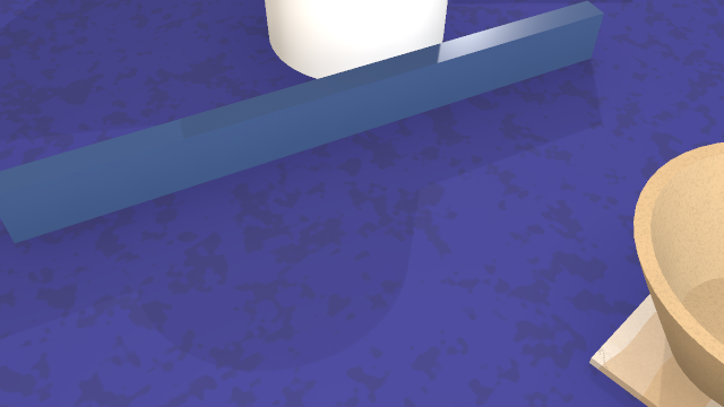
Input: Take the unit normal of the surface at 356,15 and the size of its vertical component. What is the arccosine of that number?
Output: 89°
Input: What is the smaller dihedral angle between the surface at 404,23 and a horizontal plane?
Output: 89°
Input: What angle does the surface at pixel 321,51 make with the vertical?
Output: 1°
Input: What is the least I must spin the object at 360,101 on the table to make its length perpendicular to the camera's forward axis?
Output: 26°
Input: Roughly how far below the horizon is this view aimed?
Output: 47°
